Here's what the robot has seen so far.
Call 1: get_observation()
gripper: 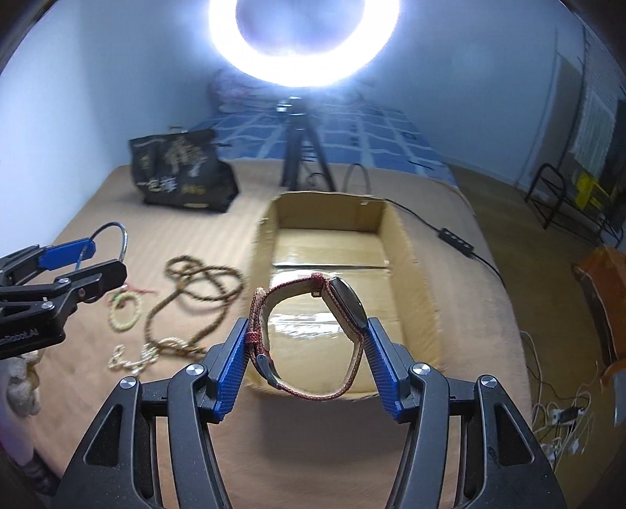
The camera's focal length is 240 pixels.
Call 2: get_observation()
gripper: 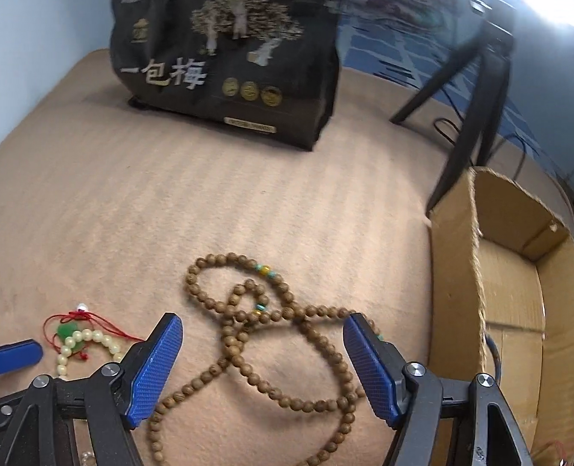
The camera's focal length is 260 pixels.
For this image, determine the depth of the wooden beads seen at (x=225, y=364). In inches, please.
Approximately 4.9 inches.
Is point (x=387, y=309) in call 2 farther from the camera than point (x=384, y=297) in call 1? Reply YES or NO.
NO.
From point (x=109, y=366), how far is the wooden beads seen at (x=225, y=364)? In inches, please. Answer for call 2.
Approximately 2.9 inches.
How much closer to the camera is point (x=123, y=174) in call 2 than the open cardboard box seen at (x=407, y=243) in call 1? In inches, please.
3.2 inches.
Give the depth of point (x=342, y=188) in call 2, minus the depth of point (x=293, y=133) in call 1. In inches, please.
-4.8 inches.
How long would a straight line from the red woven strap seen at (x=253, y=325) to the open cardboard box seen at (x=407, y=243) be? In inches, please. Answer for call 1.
Approximately 8.9 inches.
